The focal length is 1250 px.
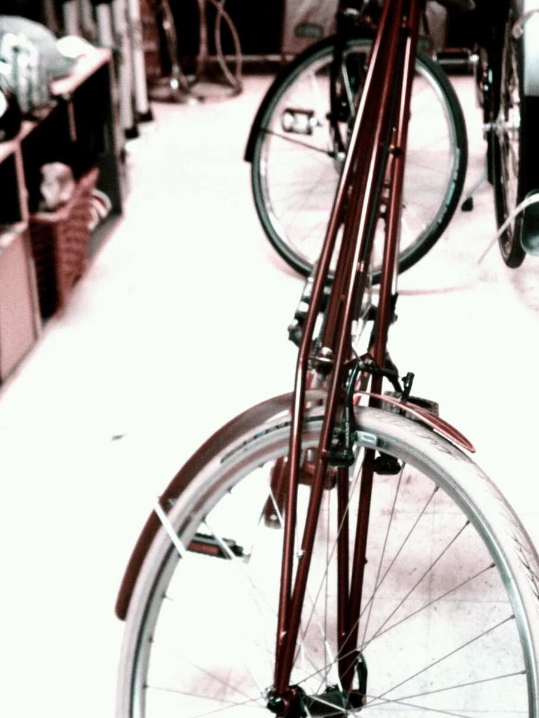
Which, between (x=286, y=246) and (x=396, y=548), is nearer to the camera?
(x=396, y=548)

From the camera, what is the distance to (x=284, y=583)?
4.56 ft

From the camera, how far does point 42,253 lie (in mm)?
3361

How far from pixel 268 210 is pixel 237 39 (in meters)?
2.27

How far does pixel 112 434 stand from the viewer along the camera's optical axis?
283cm

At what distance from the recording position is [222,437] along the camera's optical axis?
58.4 inches

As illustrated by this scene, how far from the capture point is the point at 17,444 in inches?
110

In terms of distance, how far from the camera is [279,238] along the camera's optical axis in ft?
11.9

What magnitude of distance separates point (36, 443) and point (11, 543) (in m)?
0.41

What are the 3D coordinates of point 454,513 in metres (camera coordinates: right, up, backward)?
(0.36, -0.30, -2.42)

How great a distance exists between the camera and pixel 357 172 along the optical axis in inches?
60.3

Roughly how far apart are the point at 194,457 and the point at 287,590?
0.74 ft

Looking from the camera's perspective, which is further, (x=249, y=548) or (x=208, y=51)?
(x=208, y=51)

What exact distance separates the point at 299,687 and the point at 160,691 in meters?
0.61

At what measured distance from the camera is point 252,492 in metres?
2.53

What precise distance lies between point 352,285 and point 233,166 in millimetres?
3260

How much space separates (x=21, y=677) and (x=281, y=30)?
4424 mm

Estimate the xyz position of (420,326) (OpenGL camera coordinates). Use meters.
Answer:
(0.40, 0.08, -3.26)

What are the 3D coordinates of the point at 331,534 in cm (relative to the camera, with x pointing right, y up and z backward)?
(10, -29, -205)

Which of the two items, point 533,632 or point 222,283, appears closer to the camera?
point 533,632

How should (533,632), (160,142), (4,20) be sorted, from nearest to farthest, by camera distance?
(533,632) < (4,20) < (160,142)

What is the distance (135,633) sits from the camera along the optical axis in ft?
4.89

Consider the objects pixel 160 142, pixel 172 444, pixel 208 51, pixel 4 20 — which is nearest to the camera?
pixel 172 444
